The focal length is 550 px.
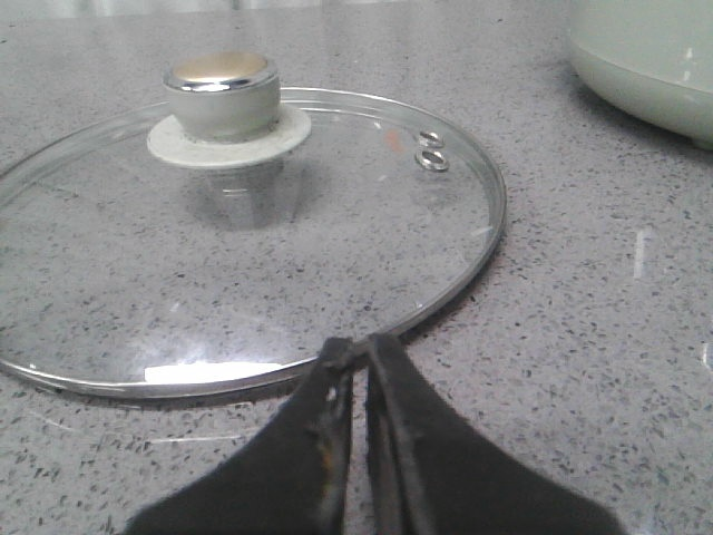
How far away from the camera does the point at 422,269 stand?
216mm

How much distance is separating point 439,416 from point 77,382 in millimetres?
139

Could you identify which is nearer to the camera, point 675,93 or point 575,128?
point 675,93

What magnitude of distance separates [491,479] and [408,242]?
17.2 cm

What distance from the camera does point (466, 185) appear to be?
268 mm

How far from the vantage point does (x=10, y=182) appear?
0.946 ft

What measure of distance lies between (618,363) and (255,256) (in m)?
0.14

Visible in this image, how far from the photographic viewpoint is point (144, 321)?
7.76 inches

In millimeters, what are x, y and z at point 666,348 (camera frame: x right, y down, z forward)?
(99, 33, 178)

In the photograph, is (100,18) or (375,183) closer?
(375,183)

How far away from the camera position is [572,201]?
0.25 m

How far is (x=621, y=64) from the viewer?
28.2cm

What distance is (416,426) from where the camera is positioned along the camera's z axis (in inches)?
3.01

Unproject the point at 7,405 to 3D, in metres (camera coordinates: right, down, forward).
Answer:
(-0.107, 0.049, 0.169)

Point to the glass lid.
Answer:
[224,233]

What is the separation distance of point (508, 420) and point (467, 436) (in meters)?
0.09

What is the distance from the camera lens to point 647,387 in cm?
16.5

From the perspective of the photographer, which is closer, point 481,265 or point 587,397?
point 587,397
